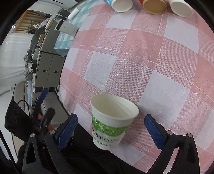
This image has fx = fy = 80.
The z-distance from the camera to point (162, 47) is 0.107 metres.
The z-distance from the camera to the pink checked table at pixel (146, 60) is 0.125 metres.
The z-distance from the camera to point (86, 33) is 0.206 metres.
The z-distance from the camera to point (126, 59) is 0.145 metres.
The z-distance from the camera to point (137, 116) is 0.139 metres.
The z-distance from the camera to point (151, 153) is 0.120 metres.
